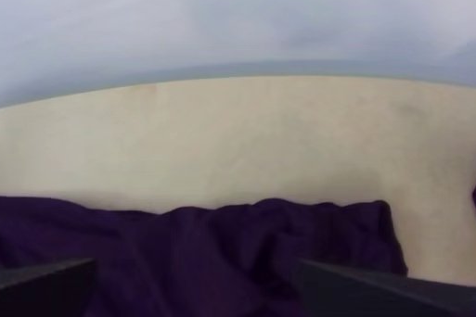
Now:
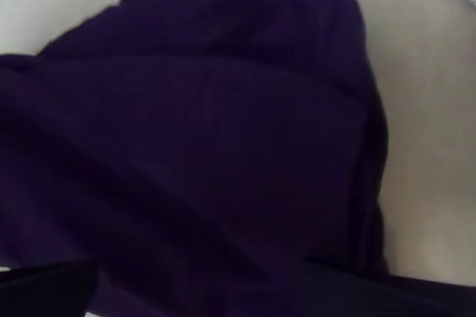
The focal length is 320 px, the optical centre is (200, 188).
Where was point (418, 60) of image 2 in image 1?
[440, 279]
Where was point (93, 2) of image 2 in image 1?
[218, 179]
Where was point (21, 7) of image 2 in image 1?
[134, 144]
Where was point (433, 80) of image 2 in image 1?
hidden
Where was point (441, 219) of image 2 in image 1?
out of view
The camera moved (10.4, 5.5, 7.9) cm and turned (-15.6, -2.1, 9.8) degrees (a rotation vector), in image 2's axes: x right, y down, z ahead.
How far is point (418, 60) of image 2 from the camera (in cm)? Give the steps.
Match in image 1: (440, 279)
Lens distortion: too large to triangulate
Estimated depth ≈ 13.6 cm
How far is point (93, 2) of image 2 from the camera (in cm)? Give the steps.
Match in image 1: (218, 179)
Lens distortion: too large to triangulate
Estimated depth ≈ 21.2 cm
